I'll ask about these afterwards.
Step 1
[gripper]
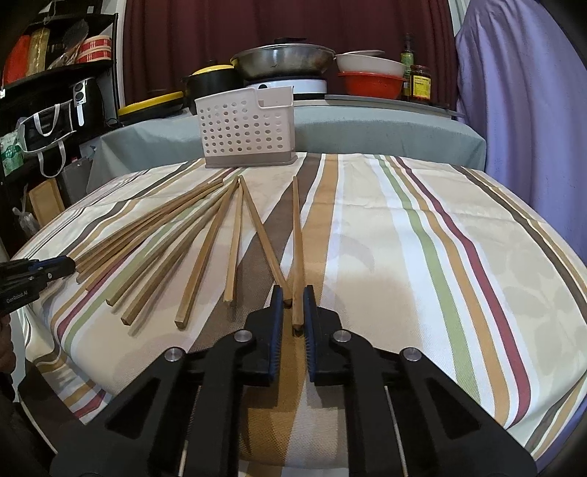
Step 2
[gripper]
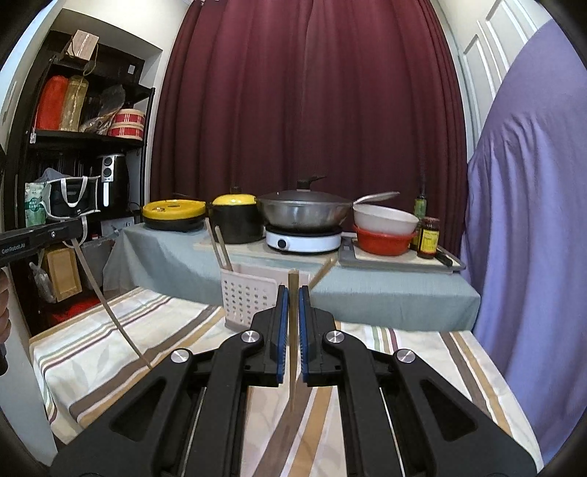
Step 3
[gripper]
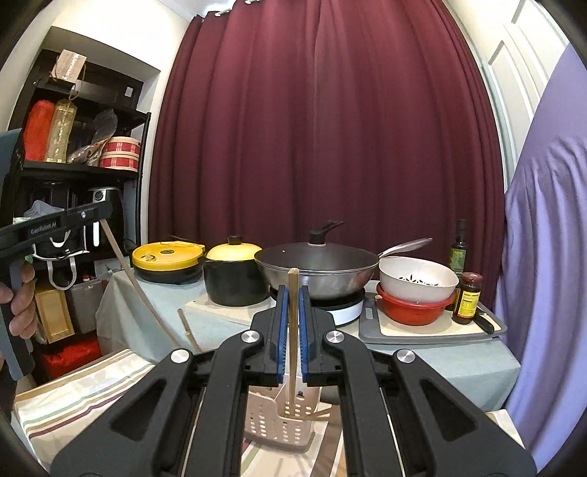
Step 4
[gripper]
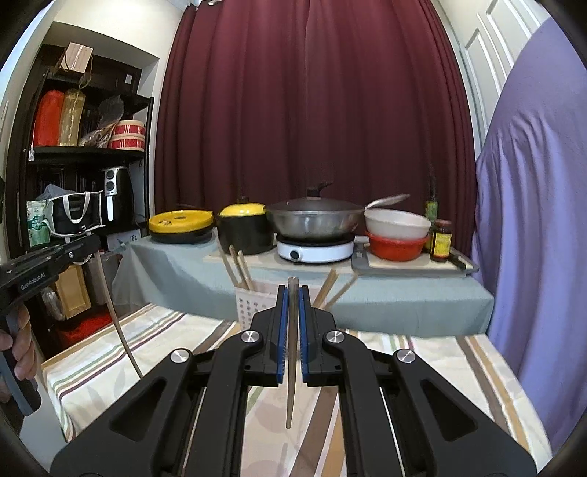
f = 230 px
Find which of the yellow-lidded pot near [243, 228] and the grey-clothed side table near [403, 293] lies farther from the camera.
the yellow-lidded pot
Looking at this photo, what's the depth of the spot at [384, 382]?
2.5 in
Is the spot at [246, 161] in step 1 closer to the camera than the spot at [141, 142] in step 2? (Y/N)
Y
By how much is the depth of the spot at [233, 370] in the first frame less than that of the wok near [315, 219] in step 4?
21.4 in
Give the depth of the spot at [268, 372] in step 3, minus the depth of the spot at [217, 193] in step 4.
-43.7 in
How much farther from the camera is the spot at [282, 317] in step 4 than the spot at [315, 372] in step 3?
1.2 in
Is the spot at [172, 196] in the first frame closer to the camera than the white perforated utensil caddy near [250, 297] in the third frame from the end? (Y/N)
Y
